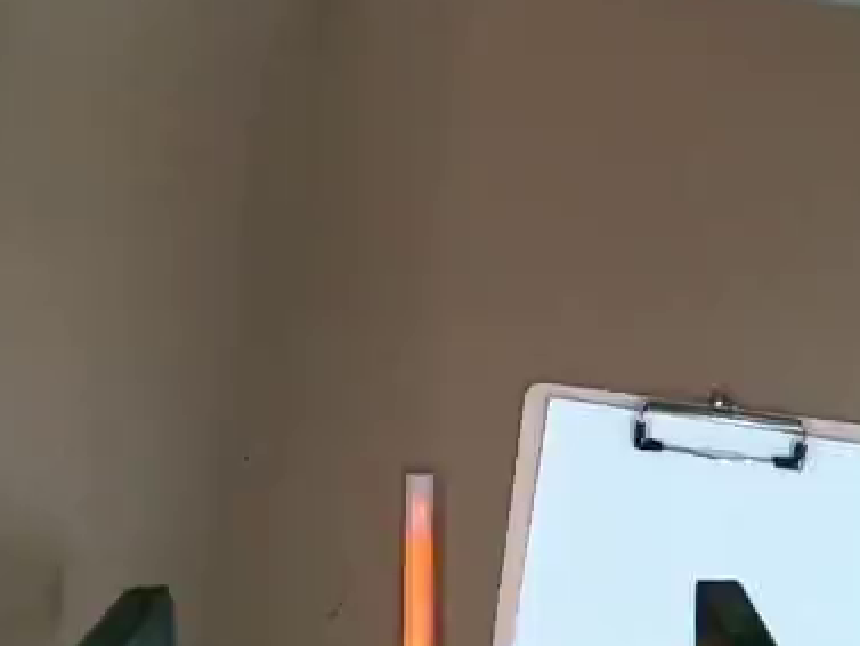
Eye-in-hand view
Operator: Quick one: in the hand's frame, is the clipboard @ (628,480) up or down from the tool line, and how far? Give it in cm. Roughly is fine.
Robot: Down 10 centimetres.
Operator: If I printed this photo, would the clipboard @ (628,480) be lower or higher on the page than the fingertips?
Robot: Higher.
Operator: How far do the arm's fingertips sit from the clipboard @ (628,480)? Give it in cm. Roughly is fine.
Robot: 36 centimetres.
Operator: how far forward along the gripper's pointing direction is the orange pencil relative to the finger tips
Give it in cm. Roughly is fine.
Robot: 33 centimetres.
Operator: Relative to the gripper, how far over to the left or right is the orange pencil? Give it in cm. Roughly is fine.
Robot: Left 3 centimetres.
